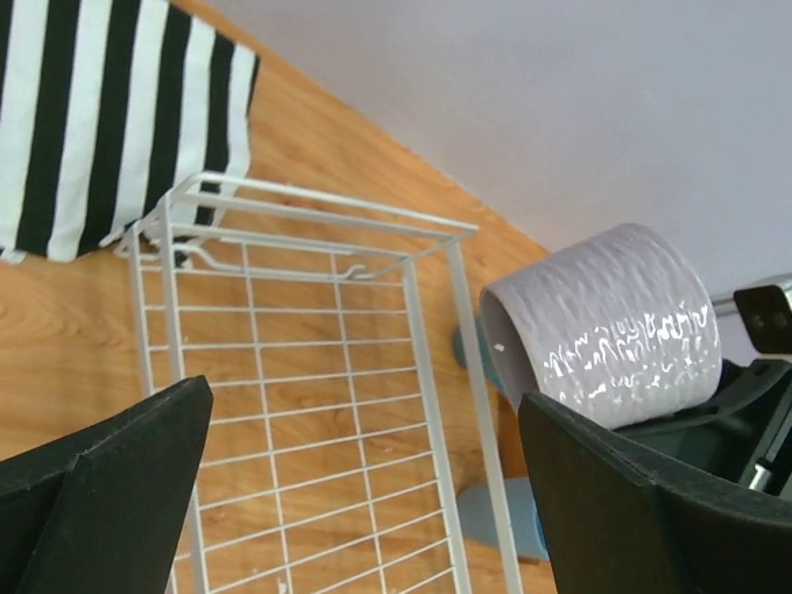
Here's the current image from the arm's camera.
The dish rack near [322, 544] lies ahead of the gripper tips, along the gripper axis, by 6.8 centimeters.
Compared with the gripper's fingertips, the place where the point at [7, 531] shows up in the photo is lower.
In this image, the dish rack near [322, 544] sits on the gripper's left.
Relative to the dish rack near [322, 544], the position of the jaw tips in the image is higher.
